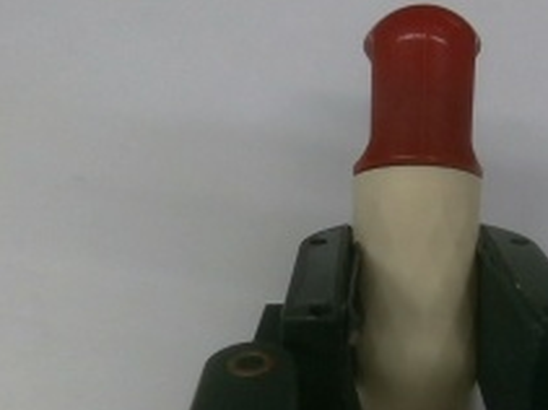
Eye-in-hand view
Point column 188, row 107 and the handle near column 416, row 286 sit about 11.7 cm from each other.
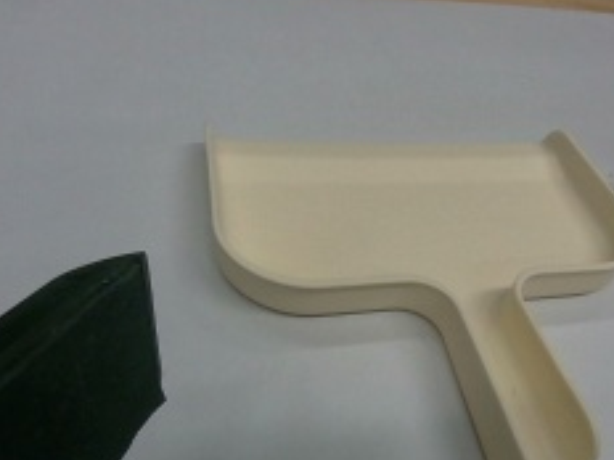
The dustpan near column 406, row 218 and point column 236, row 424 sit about 11.2 cm from each other.
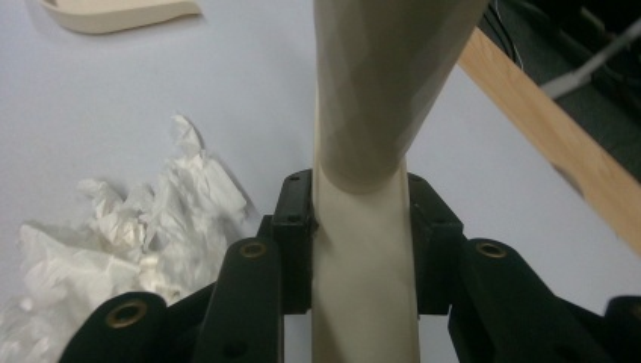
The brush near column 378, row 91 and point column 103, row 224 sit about 16.6 cm from each other.
